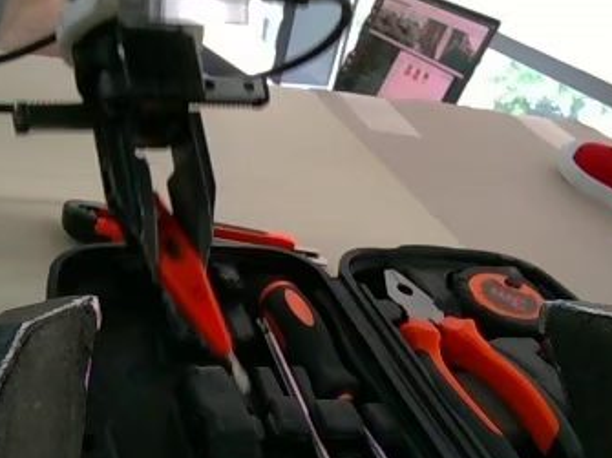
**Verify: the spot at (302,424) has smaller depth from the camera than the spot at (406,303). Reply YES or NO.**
YES

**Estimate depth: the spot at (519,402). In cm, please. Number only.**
31.7

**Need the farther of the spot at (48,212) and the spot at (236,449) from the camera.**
spot at (48,212)

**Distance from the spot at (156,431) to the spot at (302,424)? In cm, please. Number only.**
5.5

